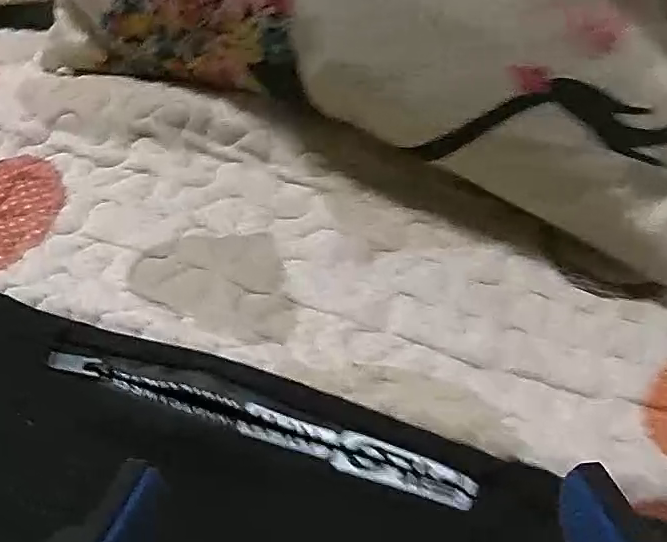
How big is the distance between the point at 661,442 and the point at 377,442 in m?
0.117

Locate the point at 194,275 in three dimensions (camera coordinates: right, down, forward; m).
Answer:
(-0.057, 0.002, 0.249)

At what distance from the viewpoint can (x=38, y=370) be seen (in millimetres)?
203

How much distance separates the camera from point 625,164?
9.41 inches

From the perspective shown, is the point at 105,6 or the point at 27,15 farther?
the point at 27,15

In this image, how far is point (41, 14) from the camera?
377mm

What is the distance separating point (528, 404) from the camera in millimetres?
220

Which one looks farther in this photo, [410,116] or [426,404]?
[410,116]

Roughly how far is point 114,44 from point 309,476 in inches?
10.19

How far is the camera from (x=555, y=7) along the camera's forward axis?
0.729 ft

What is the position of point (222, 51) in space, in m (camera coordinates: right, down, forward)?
(-0.054, -0.106, 0.281)

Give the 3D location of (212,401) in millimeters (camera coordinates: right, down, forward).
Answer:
(-40, 43, 197)

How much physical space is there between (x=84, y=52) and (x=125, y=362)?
0.706 feet

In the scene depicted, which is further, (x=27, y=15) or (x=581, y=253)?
(x=27, y=15)

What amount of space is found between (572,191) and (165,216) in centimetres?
17.8

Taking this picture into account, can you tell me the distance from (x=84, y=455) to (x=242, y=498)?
2.17 inches

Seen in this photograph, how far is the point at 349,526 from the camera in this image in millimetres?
177

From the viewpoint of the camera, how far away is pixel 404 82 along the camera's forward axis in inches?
9.80

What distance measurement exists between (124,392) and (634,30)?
0.818 ft

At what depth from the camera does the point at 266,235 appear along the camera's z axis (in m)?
0.268

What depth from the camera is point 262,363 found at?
0.218 meters

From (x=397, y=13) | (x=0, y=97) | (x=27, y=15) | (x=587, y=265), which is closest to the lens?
(x=397, y=13)

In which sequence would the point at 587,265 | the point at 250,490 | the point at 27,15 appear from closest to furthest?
the point at 250,490 → the point at 587,265 → the point at 27,15
